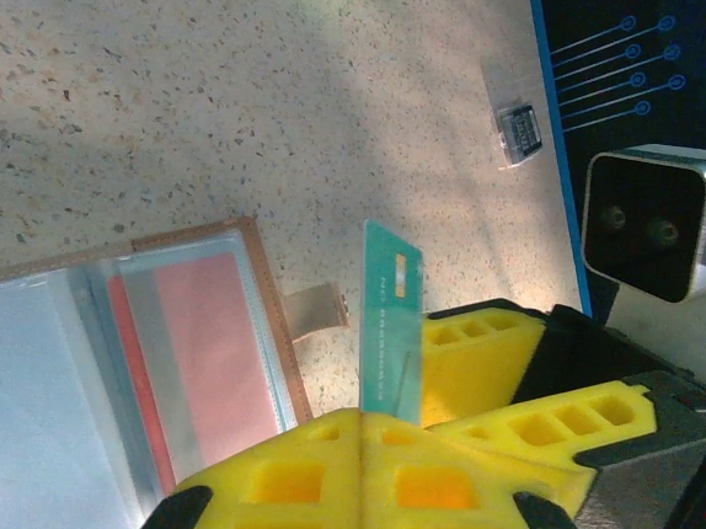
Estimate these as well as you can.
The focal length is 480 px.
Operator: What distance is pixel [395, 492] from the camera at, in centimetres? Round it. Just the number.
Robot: 6
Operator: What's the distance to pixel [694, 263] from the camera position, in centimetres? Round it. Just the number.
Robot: 13
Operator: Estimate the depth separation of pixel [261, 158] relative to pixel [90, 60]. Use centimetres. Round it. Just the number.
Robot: 6
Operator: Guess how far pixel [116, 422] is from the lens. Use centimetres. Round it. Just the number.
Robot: 15
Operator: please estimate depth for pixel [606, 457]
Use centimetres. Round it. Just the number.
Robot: 10
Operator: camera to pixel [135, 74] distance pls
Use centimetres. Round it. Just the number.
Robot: 18
